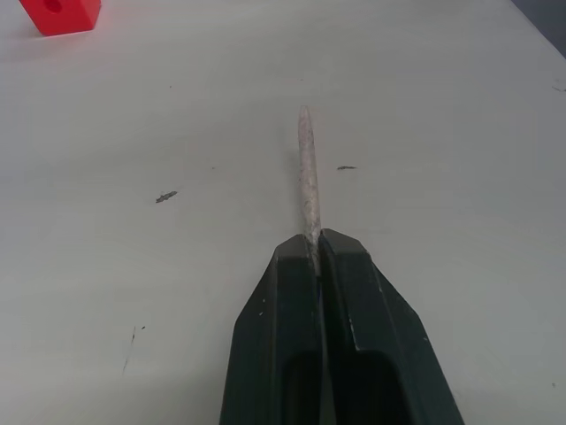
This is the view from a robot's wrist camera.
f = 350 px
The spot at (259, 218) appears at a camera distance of 0.113 m.
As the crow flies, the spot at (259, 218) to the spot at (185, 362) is 0.047 m.
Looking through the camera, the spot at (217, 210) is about 0.117 m away.
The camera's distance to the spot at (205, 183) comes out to 0.124 m.
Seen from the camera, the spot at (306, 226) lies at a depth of 0.101 m.
